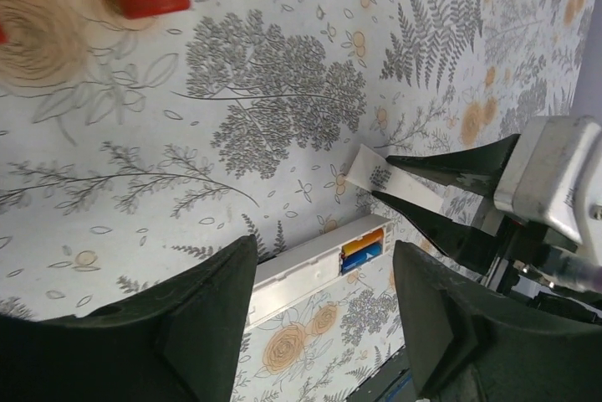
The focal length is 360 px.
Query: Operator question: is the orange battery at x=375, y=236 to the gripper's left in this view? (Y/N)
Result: N
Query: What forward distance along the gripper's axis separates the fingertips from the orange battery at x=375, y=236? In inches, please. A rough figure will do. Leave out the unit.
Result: 3
